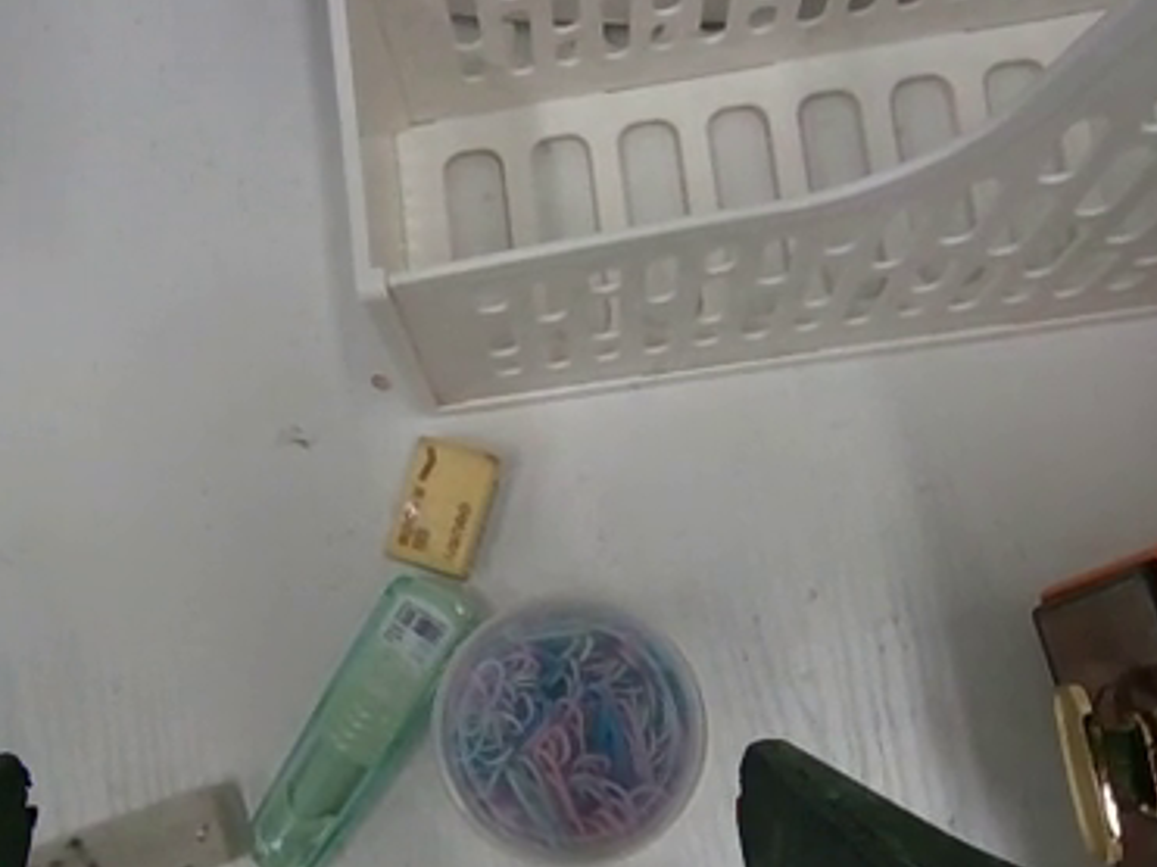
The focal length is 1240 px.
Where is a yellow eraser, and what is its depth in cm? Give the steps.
Position in the image: (456, 478)
Opposite edges: (424, 565), (465, 444)
Size in the image = sqrt((465 - 424)^2 + (565 - 444)^2) = 128 px
Real size: about 3.3 cm
Distance = focal length * real size / size in the image = 1240 * 3.3 / 128 = 32.0 cm
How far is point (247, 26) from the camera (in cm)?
35.2
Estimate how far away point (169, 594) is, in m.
0.34
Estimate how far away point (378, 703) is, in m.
0.31
